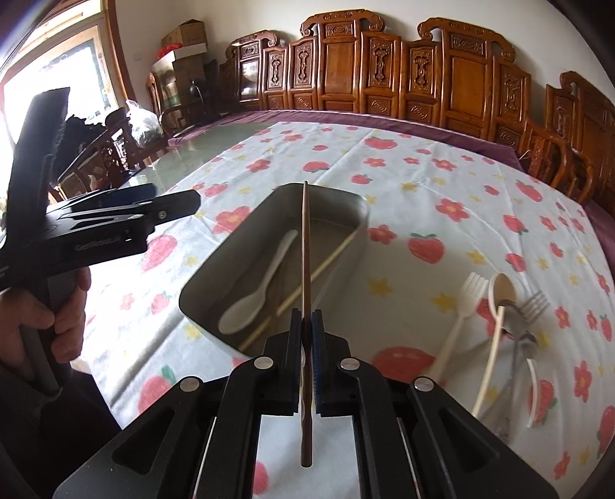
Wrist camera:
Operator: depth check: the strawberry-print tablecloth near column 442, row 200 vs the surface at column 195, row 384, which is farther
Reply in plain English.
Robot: the strawberry-print tablecloth near column 442, row 200
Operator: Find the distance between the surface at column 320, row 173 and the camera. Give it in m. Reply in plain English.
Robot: It's 0.416 m away.
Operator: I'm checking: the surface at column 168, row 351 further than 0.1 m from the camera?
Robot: Yes
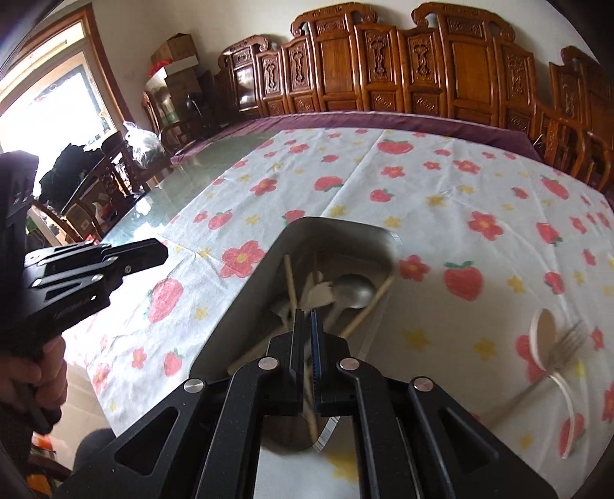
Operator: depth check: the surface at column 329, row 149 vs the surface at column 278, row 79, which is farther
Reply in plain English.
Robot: the surface at column 278, row 79
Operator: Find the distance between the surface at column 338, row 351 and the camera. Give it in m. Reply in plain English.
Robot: It's 0.090 m away.
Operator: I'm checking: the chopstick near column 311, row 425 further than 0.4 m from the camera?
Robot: No
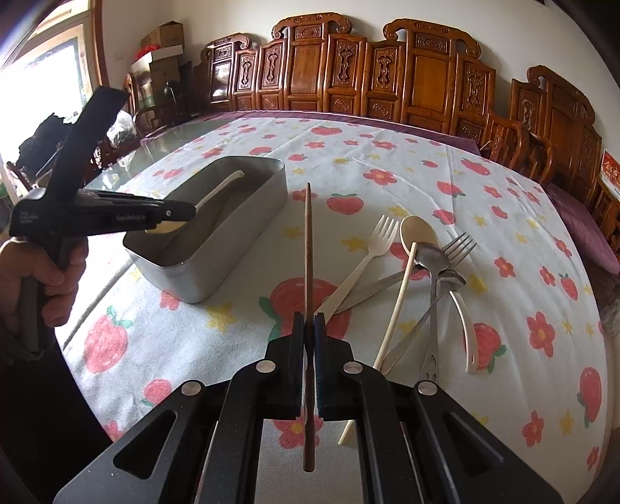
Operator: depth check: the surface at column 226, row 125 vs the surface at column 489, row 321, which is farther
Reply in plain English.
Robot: the surface at column 226, row 125
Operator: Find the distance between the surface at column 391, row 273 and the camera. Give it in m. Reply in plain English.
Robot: It's 0.229 m away.
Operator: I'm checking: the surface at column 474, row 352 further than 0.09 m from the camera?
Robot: Yes
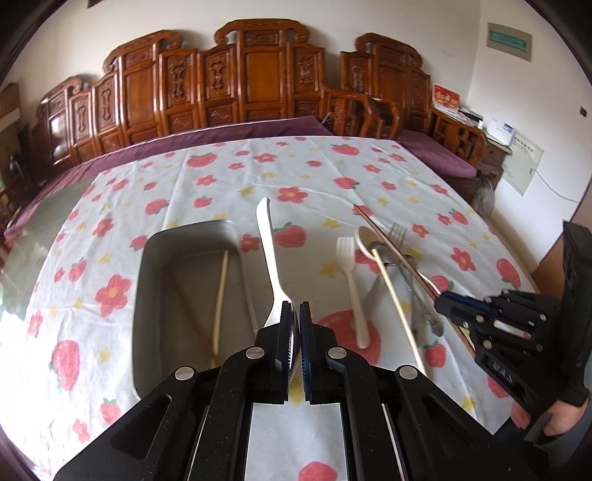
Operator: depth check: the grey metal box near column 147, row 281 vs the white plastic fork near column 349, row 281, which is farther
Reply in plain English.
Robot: the white plastic fork
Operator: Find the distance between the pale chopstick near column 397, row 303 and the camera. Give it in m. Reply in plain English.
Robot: It's 0.254 m away.
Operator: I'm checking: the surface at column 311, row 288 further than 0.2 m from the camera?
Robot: Yes
